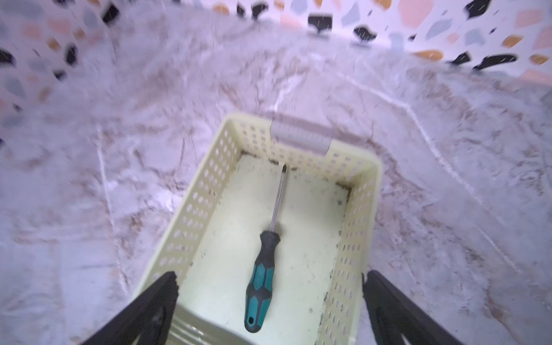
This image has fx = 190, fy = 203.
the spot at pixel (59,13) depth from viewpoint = 0.429 m
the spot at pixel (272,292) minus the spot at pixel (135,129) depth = -0.105 m
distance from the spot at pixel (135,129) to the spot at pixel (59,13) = 0.341 m
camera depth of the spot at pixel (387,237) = 0.275 m
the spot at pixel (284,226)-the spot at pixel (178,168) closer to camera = the spot at pixel (284,226)
